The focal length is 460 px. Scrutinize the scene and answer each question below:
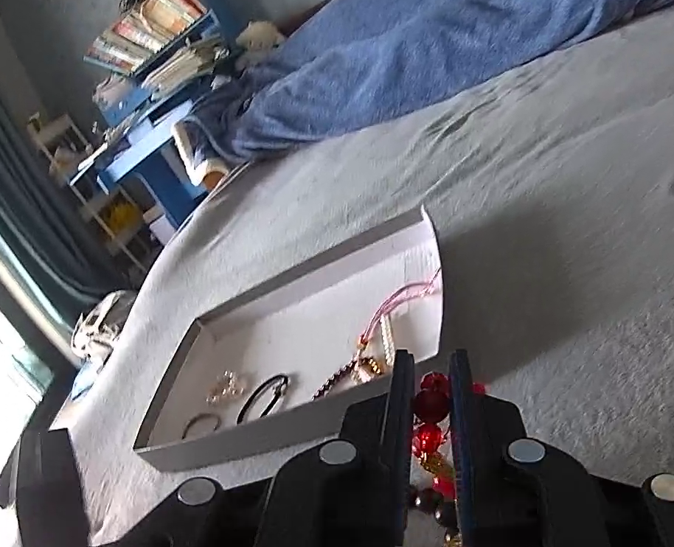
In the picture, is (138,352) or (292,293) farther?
(138,352)

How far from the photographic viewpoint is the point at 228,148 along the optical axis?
1139 mm

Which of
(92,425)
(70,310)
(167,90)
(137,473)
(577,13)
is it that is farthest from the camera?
(70,310)

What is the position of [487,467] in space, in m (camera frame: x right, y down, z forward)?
(0.027, 0.037, 0.075)

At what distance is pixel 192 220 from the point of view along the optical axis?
3.137 ft

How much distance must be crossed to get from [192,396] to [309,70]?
2.946ft

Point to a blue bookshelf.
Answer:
(159,68)

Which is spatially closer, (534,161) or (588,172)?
(588,172)

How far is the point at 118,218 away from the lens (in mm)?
2213

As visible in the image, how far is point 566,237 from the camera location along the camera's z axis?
0.31m

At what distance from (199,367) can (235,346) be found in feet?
0.16

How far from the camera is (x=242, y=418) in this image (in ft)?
1.20

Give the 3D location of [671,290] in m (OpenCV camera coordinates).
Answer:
(0.193, 0.012, 0.213)

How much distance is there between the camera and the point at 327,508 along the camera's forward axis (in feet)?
0.23

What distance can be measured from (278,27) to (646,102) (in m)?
1.60

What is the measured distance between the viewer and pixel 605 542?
0.165ft

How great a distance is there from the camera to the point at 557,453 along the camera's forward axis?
7.3 cm

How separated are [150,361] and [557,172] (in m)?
0.55
